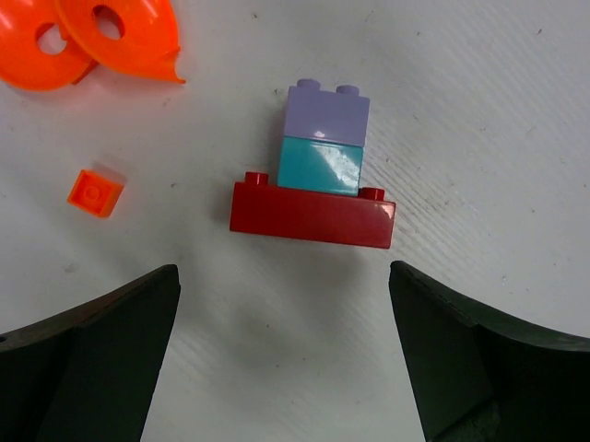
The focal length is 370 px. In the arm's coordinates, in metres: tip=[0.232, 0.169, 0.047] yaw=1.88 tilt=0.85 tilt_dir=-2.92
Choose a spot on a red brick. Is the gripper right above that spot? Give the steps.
Red brick: at (312, 215)
Where the gripper would land: (281, 262)
Gap right in the picture ≈ 0.010 m
Gap up in the picture ≈ 0.023 m
Picture right, in the arm's axes = (cos(yaw), sin(yaw)) = (cos(1.88), sin(1.88)) = (-0.304, 0.953)
Picture up, in the arm's axes = (-sin(yaw), cos(yaw)) = (-0.953, -0.304)
Move = gap right × picture right + gap up × picture up = 0.010 × (-0.304, 0.953) + 0.023 × (-0.953, -0.304) = (-0.025, 0.003) m
New position = tip + move = (0.232, 0.169) + (-0.025, 0.003) = (0.207, 0.172) m
Length of the move = √((-0.025)² + 0.003²) = 0.025 m
Lined up (within 0.02 m)? 0.025 ≥ 0.02, so no
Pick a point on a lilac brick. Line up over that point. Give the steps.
Lilac brick: at (327, 111)
Where the gripper would land: (281, 262)
Gap right in the picture ≈ 0.017 m
Gap up in the picture ≈ 0.063 m
Picture right, in the arm's axes = (cos(yaw), sin(yaw)) = (cos(1.88), sin(1.88)) = (-0.304, 0.953)
Picture up, in the arm's axes = (-sin(yaw), cos(yaw)) = (-0.953, -0.304)
Move = gap right × picture right + gap up × picture up = 0.017 × (-0.304, 0.953) + 0.063 × (-0.953, -0.304) = (-0.065, -0.003) m
New position = tip + move = (0.232, 0.169) + (-0.065, -0.003) = (0.167, 0.166) m
Length of the move = √((-0.065)² + (-0.003)²) = 0.065 m
Lined up to begin with (within 0.02 m)? 0.065 ≥ 0.02, so no
